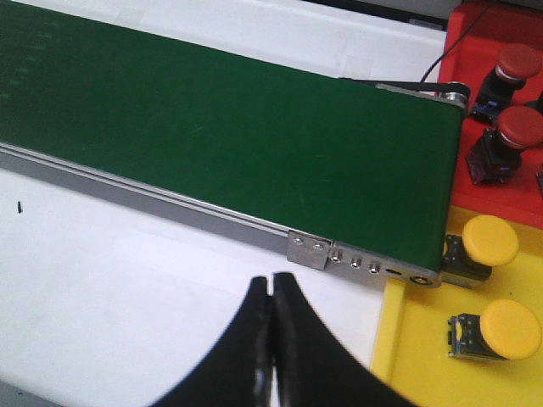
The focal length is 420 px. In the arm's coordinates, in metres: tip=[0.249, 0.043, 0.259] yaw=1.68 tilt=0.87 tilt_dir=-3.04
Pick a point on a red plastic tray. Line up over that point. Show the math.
Red plastic tray: at (515, 201)
Spot straight below the gripper: (279, 386)
Offset right in the image ≈ 0.222 m
Offset up in the image ≈ 0.153 m
Image right, in the arm's axes = (cos(yaw), sin(yaw)) = (cos(1.68), sin(1.68)) = (-0.109, 0.994)
Image up, in the arm's axes = (-sin(yaw), cos(yaw)) = (-0.994, -0.109)
Move = offset right · image right + offset up · image up = 0.222 · (-0.109, 0.994) + 0.153 · (-0.994, -0.109) = (-0.176, 0.204) m
Target = tip + move = (0.249, 0.043) + (-0.176, 0.204) = (0.073, 0.247) m
Length of the move = √((-0.176)² + 0.204²) = 0.269 m
Lined up to begin with (within 0.02 m)? 0.269 ≥ 0.02, so no
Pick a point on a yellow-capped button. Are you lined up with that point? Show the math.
Yellow-capped button: at (510, 326)
Spot straight below the gripper: (279, 386)
Offset right in the image ≈ 0.149 m
Offset up in the image ≈ 0.026 m
Image right, in the arm's axes = (cos(yaw), sin(yaw)) = (cos(1.68), sin(1.68)) = (-0.109, 0.994)
Image up, in the arm's axes = (-sin(yaw), cos(yaw)) = (-0.994, -0.109)
Move = offset right · image right + offset up · image up = 0.149 · (-0.109, 0.994) + 0.026 · (-0.994, -0.109) = (-0.042, 0.145) m
Target = tip + move = (0.249, 0.043) + (-0.042, 0.145) = (0.207, 0.188) m
Length of the move = √((-0.042)² + 0.145²) = 0.151 m
Lined up (within 0.02 m)? 0.151 ≥ 0.02, so no
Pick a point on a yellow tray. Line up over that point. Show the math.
Yellow tray: at (411, 360)
Spot straight below the gripper: (279, 386)
Offset right in the image ≈ 0.105 m
Offset up in the image ≈ 0.017 m
Image right, in the arm's axes = (cos(yaw), sin(yaw)) = (cos(1.68), sin(1.68)) = (-0.109, 0.994)
Image up, in the arm's axes = (-sin(yaw), cos(yaw)) = (-0.994, -0.109)
Move = offset right · image right + offset up · image up = 0.105 · (-0.109, 0.994) + 0.017 · (-0.994, -0.109) = (-0.028, 0.103) m
Target = tip + move = (0.249, 0.043) + (-0.028, 0.103) = (0.221, 0.146) m
Length of the move = √((-0.028)² + 0.103²) = 0.107 m
Lined up to begin with (within 0.02 m)? 0.107 ≥ 0.02, so no
